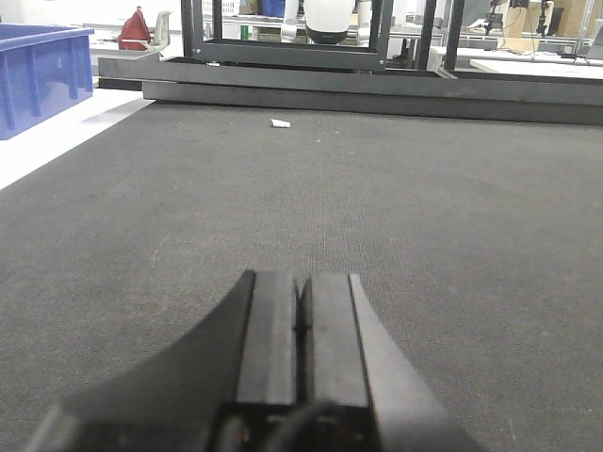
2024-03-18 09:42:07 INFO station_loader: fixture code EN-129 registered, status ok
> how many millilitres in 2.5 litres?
2.5 litres is 2500 millilitres.
> The blue bin at (38, 71) is it farther from camera than the mat at (377, 188)? Answer yes or no.
yes
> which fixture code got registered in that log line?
The registered fixture code is EN-129.
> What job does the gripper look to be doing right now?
No clear task is visible; the gripper is just over a mostly empty dark surface, with one small white item far ahead.
> Compare the depth of the point at (210, 243) and the point at (387, 92). Which is farther? Answer in a sentence.
As for the point at (210, 243) and the point at (387, 92), the farther away is the point at (387, 92).
> What's the range from the camera to the point at (184, 83)? In inches, please. Answer in a sentence.
The camera is separated from the point at (184, 83) by 39.0 in.
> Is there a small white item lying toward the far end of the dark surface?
Yes, a small white piece is lying near the far end of it.
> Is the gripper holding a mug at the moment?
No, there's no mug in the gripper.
